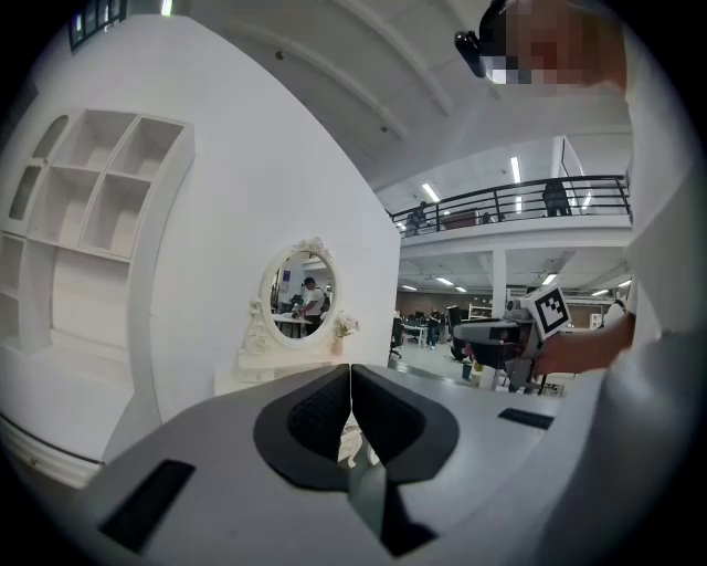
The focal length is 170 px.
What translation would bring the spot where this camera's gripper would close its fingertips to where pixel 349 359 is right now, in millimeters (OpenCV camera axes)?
(-15, 536, 1131)

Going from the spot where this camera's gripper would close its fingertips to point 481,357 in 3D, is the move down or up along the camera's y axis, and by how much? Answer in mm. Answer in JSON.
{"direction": "down", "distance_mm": 66}

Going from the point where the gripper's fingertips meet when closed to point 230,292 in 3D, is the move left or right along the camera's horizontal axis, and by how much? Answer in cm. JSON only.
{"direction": "left", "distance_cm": 62.9}

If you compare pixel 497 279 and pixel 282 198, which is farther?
pixel 497 279

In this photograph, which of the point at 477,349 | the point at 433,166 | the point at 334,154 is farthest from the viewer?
the point at 433,166

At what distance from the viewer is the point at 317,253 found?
1.054 metres

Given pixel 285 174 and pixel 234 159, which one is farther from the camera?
pixel 285 174

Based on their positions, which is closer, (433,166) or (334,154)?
(334,154)

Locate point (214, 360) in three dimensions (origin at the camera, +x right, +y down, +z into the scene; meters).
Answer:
(-0.709, 0.400, 0.686)

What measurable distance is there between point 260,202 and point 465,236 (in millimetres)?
3218

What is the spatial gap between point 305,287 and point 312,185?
0.711 metres

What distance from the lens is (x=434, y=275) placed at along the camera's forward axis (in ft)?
15.065

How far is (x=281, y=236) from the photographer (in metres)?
0.921

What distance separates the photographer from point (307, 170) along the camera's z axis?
39.95 inches

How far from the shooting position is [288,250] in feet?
3.047

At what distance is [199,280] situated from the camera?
0.656 m

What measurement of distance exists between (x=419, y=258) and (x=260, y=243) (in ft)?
11.194

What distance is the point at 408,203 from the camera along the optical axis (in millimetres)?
4920

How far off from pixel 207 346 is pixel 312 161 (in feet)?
4.393

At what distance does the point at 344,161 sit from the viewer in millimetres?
1244

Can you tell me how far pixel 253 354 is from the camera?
796 mm

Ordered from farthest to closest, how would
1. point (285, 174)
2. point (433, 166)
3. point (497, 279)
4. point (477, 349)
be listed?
point (433, 166) → point (497, 279) → point (285, 174) → point (477, 349)

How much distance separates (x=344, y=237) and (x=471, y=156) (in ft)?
14.209

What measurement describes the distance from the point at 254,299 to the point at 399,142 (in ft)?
15.873

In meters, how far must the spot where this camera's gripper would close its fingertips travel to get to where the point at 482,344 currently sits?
0.228

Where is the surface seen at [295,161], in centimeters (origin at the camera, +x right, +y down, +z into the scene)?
(-37.3, -83.2, 95.3)

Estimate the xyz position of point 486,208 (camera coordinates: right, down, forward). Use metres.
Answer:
(2.634, -1.479, 2.544)
